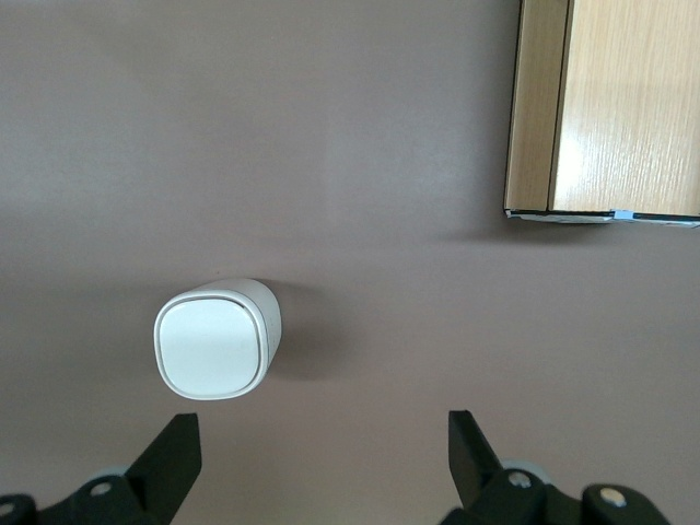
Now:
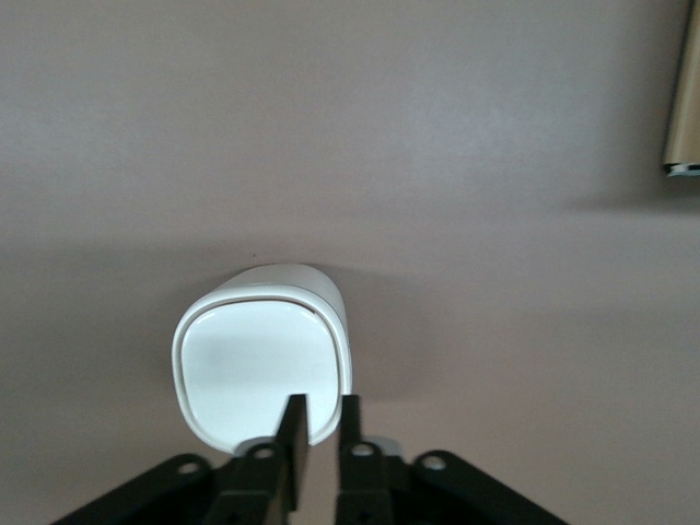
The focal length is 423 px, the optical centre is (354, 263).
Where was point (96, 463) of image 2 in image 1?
[103, 425]
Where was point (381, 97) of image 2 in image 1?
[304, 164]
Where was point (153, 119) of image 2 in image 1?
[150, 179]
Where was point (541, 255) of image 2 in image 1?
[421, 273]
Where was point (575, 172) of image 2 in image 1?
[442, 214]
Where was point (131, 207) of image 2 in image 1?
[134, 239]
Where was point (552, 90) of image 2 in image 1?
[422, 158]
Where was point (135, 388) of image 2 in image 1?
[132, 369]
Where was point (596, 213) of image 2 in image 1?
[459, 243]
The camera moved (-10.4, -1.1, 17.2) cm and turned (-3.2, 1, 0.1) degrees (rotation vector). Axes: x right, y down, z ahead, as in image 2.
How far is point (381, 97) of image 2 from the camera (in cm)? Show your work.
Match in image 1: (304, 164)
Lens distortion: small
Without the rotation = (304, 164) rotated by (3.2, -1, -0.1) degrees = (295, 139)
Parallax in x = 295 - 381 = -86 px
Pixels from centre = 295 - 354 = -59 px
Depth = (focal length · move right - pixels from centre · move ahead) / parallax = (423 · (-10.4) - (-59) · 17.2) / (-86) = (-4399.2 - (-1014.8)) / (-86) = -3384.4 / (-86) = 39.4 cm
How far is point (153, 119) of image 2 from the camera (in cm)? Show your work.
Match in image 1: (150, 179)
Lens distortion: small
Without the rotation = (150, 179) rotated by (3.2, -1, -0.1) degrees = (138, 154)
Parallax in y = 154 - 119 = 35 px
Pixels from centre = 154 - 263 = -109 px
Depth = (focal length · move down - pixels from centre · move ahead) / parallax = (423 · (-1.1) - (-109) · 17.2) / 35 = (-465.3 - (-1874.8)) / 35 = 1409.5 / 35 = 40.3 cm
